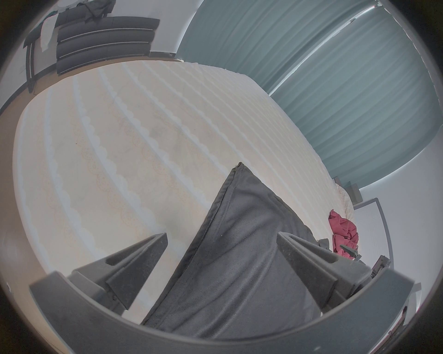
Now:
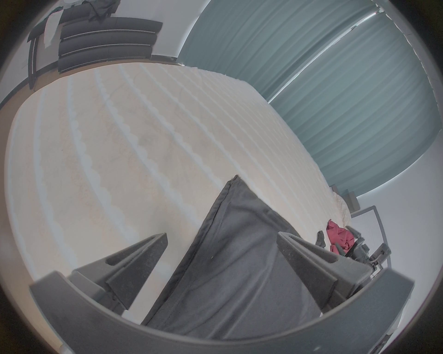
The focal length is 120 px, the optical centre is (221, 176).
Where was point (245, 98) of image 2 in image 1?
[246, 92]
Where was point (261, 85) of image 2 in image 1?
[261, 78]
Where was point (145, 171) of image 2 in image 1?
[157, 159]
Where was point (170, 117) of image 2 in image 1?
[177, 111]
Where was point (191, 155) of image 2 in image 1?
[199, 145]
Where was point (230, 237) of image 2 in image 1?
[237, 218]
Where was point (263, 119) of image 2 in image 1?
[264, 112]
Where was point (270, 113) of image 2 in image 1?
[271, 106]
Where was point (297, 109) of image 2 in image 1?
[297, 101]
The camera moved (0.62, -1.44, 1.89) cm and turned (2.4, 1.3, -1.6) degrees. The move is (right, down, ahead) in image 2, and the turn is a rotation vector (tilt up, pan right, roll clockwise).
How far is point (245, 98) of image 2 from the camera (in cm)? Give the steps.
In image 1: (246, 92)
Lens distortion: too large to triangulate
Depth by eye ≈ 59.4 cm
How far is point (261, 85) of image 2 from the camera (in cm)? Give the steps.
In image 1: (261, 78)
Lens distortion: too large to triangulate
Depth by eye ≈ 112.6 cm
